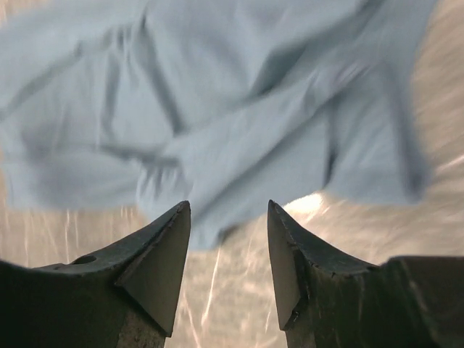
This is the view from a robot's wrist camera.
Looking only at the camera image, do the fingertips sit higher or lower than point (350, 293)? higher
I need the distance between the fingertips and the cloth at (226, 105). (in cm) about 15.9 centimetres
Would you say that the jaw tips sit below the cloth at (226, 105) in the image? yes
